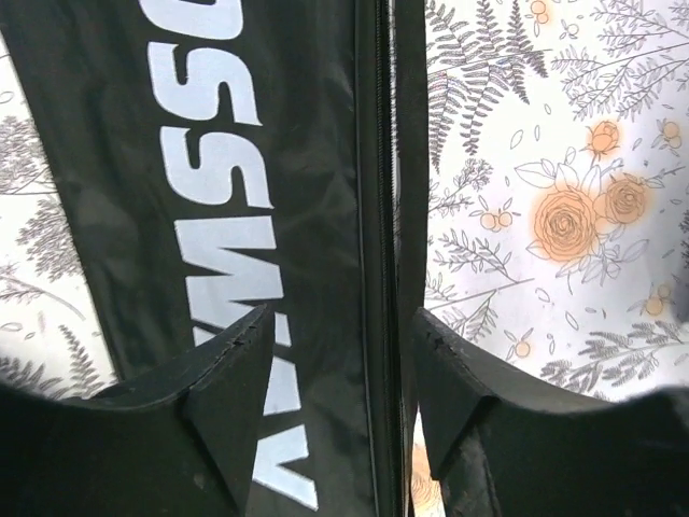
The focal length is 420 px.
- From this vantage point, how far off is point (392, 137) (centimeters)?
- 22.6 centimetres.
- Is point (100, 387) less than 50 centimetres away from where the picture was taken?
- Yes.
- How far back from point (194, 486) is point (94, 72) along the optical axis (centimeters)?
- 13.0 centimetres.
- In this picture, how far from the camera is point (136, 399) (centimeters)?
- 6.8 centimetres.
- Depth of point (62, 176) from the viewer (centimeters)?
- 20.6 centimetres.
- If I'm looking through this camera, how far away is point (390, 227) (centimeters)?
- 22.6 centimetres.
